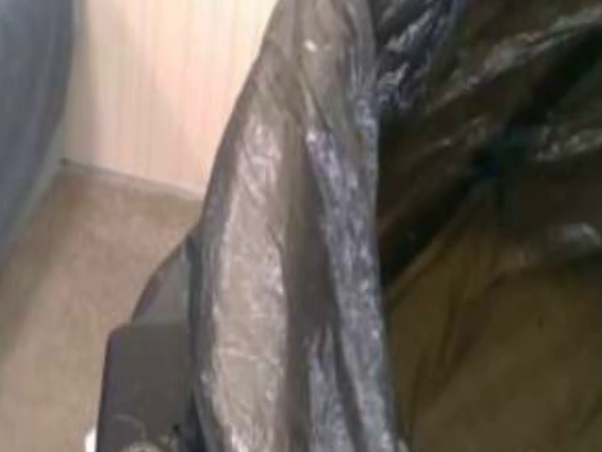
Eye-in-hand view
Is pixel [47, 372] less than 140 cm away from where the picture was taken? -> Yep
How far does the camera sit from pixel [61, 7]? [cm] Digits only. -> 83.5
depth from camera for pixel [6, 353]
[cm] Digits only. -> 74.5
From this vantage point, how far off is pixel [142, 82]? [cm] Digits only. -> 100.2
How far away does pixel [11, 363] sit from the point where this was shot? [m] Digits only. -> 0.736
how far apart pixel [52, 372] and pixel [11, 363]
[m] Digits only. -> 0.047
